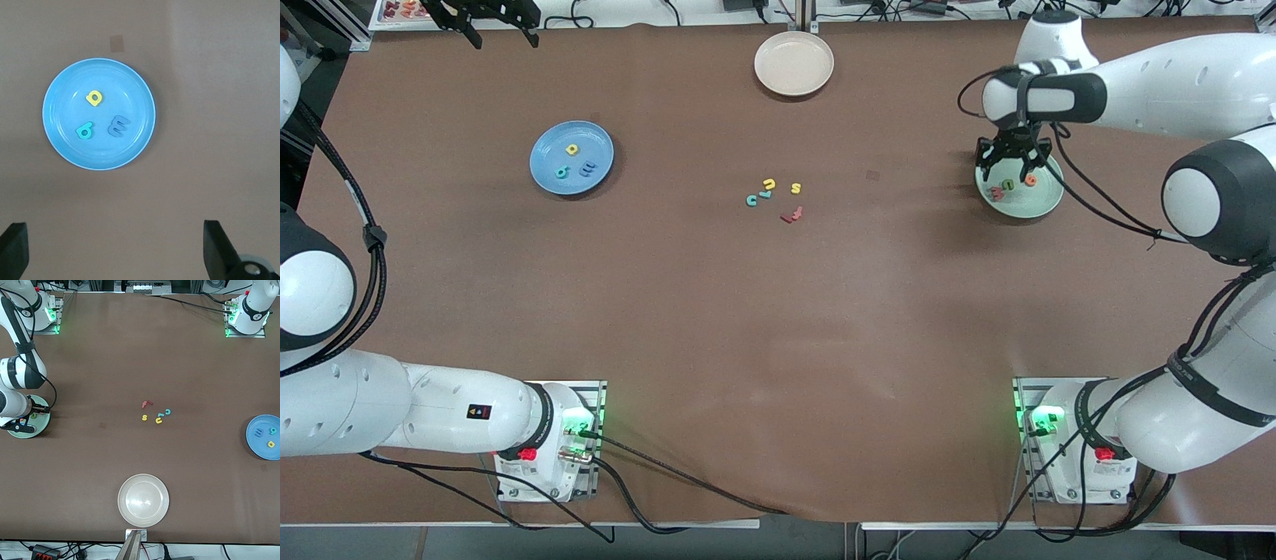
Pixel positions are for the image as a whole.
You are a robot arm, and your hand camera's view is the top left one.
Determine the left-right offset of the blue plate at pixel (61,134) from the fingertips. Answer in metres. 0.126 metres left.
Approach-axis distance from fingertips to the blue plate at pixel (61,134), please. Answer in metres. 0.375 metres.
